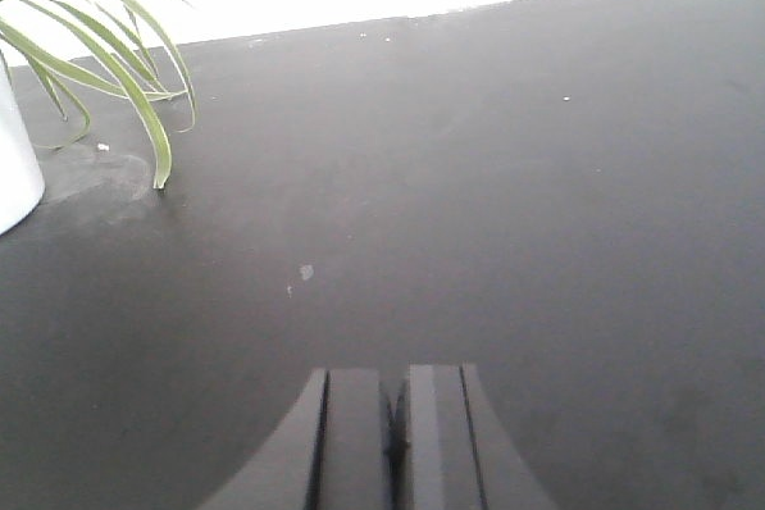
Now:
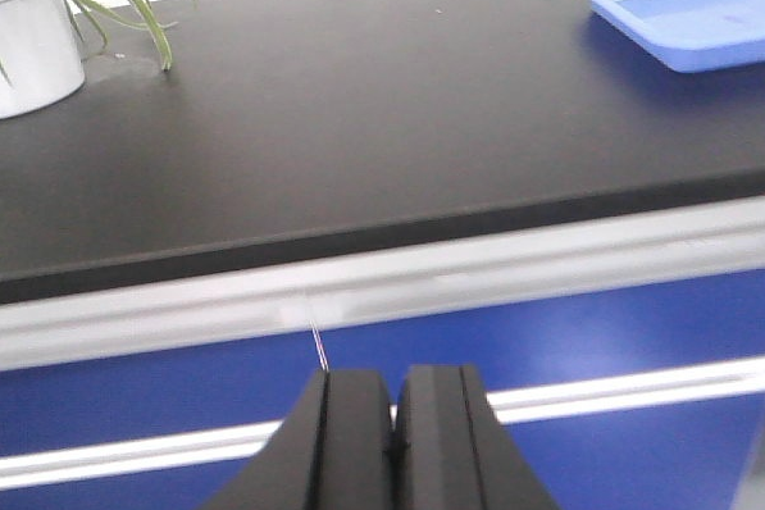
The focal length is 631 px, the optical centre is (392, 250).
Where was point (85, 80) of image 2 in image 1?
[44, 193]
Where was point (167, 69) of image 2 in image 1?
[160, 188]
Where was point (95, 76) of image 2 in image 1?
[60, 187]
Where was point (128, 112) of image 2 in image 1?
[90, 277]
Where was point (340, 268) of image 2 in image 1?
out of view
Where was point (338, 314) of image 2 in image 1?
out of view
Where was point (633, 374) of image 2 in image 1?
out of view
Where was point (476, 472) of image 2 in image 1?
on the gripper
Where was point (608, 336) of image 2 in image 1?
out of view
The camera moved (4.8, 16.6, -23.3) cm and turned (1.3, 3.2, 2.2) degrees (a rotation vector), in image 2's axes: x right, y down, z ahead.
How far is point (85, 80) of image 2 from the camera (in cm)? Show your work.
Match in image 1: (44, 193)
Lens distortion: small
With the camera's turn undone = (44, 193) rotated by (-1.3, -3.2, -2.2) degrees = (-5, 220)
Parallax in y = 220 - 80 = 140 px
Pixels from centre = 220 - 250 = -30 px
Depth = (focal length * move down - pixels from centre * move ahead) / parallax = (631 * 16.6 - (-30) * (-23.3)) / 140 = (10474.6 - 699) / 140 = 9775.6 / 140 = 69.8 cm
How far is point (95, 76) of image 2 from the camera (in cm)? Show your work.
Match in image 1: (60, 187)
Lens distortion: small
With the camera's turn undone = (60, 187) rotated by (-1.3, -3.2, -2.2) degrees = (12, 214)
Parallax in y = 214 - 76 = 138 px
Pixels from centre = 214 - 250 = -36 px
Depth = (focal length * move down - pixels from centre * move ahead) / parallax = (631 * 16.6 - (-36) * (-23.3)) / 138 = (10474.6 - 838.8) / 138 = 9635.8 / 138 = 69.8 cm
